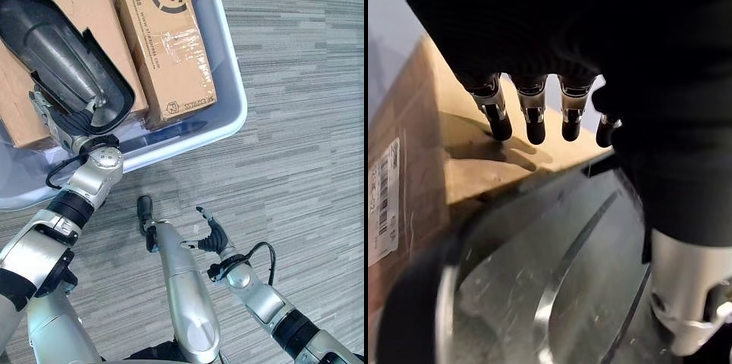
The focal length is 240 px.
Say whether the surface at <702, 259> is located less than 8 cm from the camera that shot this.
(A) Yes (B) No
(A)
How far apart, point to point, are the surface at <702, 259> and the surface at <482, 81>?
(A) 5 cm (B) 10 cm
(B)
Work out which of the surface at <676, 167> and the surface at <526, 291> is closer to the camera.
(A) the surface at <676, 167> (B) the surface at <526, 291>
(A)
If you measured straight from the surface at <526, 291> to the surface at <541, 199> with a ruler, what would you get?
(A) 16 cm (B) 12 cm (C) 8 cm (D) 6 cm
(D)
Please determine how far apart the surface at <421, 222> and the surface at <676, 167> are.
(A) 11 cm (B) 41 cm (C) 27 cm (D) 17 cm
(A)
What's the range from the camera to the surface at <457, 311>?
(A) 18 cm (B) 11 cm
(B)
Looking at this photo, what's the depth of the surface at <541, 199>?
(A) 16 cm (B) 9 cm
(A)
